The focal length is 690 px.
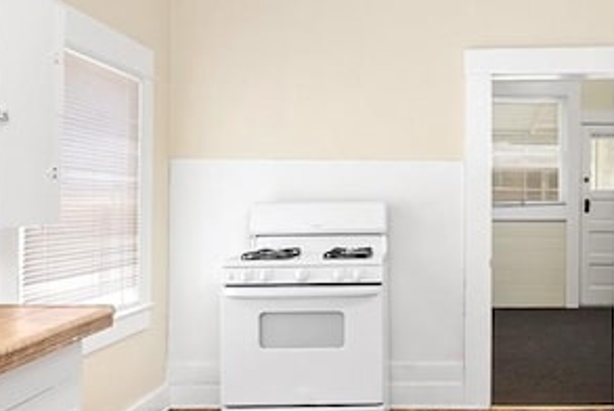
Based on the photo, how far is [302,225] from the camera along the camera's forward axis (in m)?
3.81

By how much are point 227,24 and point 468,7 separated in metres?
1.37

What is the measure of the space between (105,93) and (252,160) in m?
0.90

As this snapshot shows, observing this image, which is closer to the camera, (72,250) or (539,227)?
(72,250)

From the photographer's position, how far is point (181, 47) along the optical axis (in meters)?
4.09

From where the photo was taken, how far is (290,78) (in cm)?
397

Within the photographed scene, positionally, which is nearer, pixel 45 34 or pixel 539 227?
pixel 45 34

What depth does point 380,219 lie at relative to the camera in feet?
12.2

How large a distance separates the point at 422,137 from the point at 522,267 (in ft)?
11.5

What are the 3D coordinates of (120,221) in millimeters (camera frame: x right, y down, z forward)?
(-899, 76, 3648)

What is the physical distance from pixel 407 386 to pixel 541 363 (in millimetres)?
1362

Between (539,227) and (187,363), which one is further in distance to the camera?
(539,227)

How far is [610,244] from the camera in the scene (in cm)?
666

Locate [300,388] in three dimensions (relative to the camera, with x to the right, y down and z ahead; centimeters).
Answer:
(-1, 84, 322)

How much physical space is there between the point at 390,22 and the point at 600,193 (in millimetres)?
3932

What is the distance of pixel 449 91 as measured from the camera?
380cm

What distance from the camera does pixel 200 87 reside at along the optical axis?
4082mm

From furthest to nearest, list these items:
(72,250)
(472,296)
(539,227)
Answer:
1. (539,227)
2. (472,296)
3. (72,250)

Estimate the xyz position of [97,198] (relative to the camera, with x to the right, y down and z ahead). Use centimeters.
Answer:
(-94, -4, 341)

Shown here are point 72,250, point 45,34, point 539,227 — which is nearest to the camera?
point 45,34

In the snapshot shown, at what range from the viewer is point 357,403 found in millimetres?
3192

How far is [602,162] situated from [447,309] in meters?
3.83

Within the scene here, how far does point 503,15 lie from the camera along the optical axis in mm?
3723
